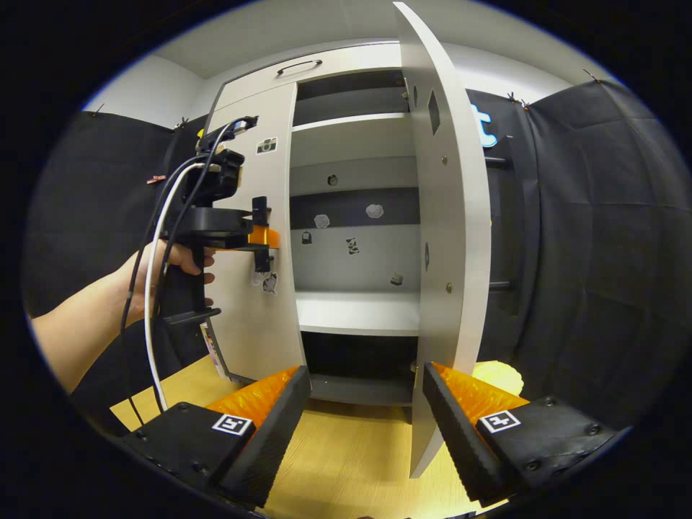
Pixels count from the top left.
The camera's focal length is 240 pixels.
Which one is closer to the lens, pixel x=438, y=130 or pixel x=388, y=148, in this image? pixel x=438, y=130
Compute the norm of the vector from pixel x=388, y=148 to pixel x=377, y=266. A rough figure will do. 14 in
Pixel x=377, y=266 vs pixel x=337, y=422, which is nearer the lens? pixel x=337, y=422
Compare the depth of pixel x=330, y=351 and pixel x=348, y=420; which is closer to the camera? pixel x=348, y=420
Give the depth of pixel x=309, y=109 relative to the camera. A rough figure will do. 21 in
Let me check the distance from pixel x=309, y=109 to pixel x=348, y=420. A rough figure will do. 38 in
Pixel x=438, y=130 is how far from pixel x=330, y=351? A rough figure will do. 26 in
